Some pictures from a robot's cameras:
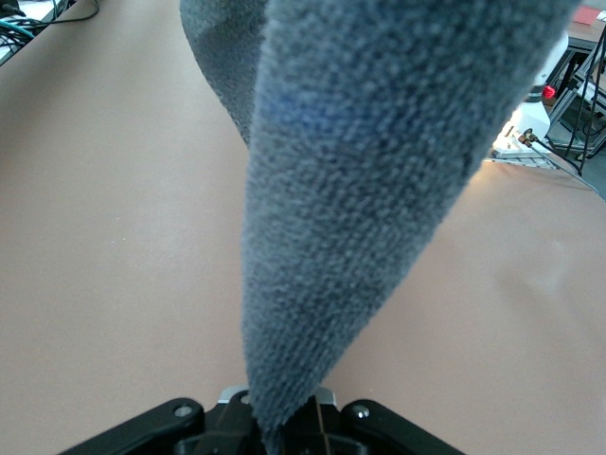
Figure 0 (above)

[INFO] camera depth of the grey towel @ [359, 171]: 7.2 cm
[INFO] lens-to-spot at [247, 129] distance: 18.2 cm
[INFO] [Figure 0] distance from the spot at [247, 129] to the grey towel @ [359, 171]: 12.3 cm
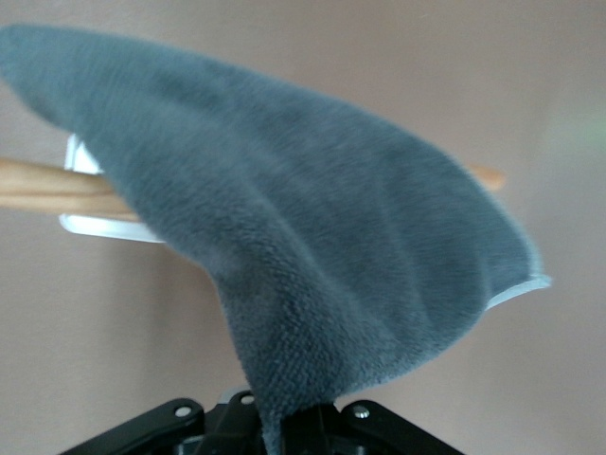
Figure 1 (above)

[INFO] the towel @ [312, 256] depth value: 14.1 cm
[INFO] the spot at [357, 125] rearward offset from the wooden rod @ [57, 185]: 7.7 cm
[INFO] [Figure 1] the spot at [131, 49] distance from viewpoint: 16.7 cm
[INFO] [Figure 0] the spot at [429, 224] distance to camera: 7.9 cm
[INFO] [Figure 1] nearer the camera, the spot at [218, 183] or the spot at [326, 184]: the spot at [218, 183]
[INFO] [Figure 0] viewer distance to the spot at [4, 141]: 49.3 cm
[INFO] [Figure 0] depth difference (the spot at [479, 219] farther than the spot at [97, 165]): 8.9 cm
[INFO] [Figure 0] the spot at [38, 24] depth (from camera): 82.3 cm
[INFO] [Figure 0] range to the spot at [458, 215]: 57.8 cm
